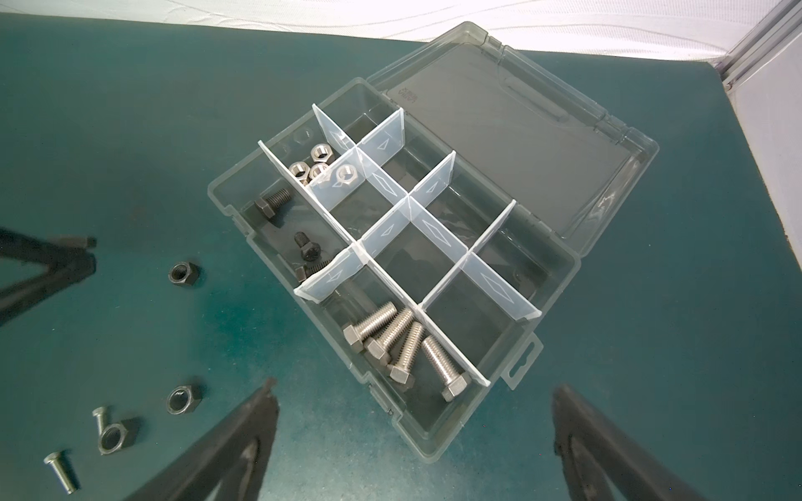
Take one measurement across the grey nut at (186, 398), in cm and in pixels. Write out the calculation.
True size ≈ 2.8 cm
Edge pixels: (166, 402), (199, 396)
Apparent size = √((199 - 166)² + (402 - 396)²) = 34 px
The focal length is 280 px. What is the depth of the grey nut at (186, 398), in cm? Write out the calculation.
Distance = focal length · true size / apparent size = 280 · 2.8 / 34 = 23.1 cm
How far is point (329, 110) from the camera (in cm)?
32.3
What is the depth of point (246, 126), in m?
0.365
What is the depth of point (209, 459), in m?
0.064
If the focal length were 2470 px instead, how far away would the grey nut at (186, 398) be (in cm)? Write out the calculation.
Distance = focal length · true size / apparent size = 2470 · 2.8 / 34 = 203.4 cm
